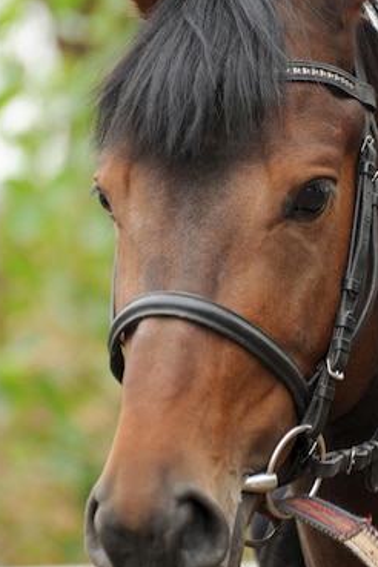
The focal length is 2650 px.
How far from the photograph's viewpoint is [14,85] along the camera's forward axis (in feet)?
44.1

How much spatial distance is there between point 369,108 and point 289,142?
396 mm

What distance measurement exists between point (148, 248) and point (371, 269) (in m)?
0.52

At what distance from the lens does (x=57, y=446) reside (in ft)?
42.5

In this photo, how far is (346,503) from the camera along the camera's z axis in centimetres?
504

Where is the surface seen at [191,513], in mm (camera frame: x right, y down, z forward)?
(3, 348, 3998)

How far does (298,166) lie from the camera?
444cm

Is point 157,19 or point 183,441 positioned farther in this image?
point 157,19

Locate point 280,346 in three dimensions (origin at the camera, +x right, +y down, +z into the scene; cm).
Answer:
(15, 10, 436)

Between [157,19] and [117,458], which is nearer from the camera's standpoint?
[117,458]

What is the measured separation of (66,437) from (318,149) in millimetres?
8399

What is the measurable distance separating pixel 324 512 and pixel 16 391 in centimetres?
812

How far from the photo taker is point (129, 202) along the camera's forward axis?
178 inches

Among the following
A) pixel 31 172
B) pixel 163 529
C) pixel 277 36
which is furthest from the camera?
pixel 31 172

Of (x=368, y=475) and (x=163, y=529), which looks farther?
(x=368, y=475)

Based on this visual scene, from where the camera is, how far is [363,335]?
4.72 meters

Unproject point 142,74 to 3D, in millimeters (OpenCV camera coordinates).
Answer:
(-82, -367, 4648)

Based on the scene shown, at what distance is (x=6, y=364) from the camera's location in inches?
491

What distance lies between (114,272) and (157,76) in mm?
383

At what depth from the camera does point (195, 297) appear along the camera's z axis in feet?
13.8

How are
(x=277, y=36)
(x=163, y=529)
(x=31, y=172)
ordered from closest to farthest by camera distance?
(x=163, y=529)
(x=277, y=36)
(x=31, y=172)

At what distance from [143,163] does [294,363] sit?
1.43ft

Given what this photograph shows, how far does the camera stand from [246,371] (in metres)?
4.28
